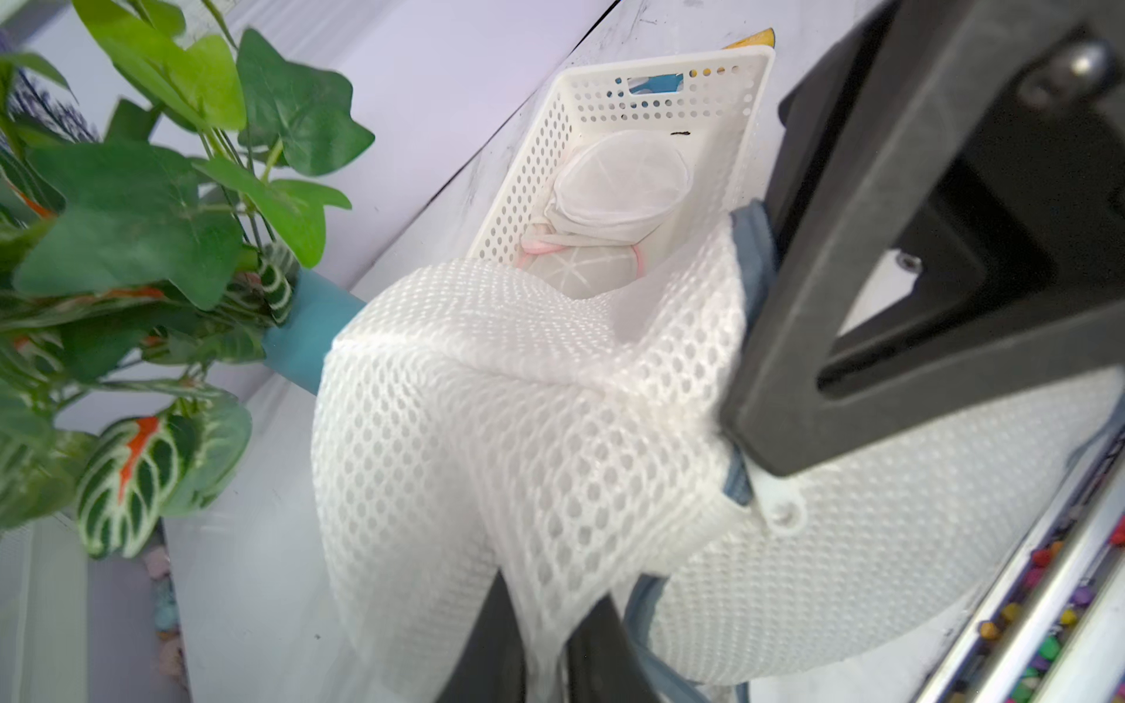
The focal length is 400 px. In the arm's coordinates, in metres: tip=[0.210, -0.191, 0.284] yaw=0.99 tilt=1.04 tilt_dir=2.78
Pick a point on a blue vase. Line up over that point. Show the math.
Blue vase: pixel (299, 343)
Where the gripper would land: (675, 586)
Offset right in the picture ≈ -0.218 m
Offset up in the picture ≈ 0.142 m
Picture right, in the arm's axes = (cos(yaw), sin(yaw)) = (cos(0.99), sin(0.99)) = (0.549, 0.836)
Picture up, in the arm's axes = (-sin(yaw), cos(yaw)) = (-0.836, 0.549)
Move = offset right × picture right + offset up × picture up = -0.218 × (0.549, 0.836) + 0.142 × (-0.836, 0.549) = (-0.238, -0.104) m
Goal = tip + move = (0.210, -0.191) + (-0.238, -0.104) = (-0.028, -0.295) m
Distance to move = √((-0.238)² + (-0.104)²) = 0.260 m
Already lined up (within 0.02 m)? 0.260 ≥ 0.02, so no
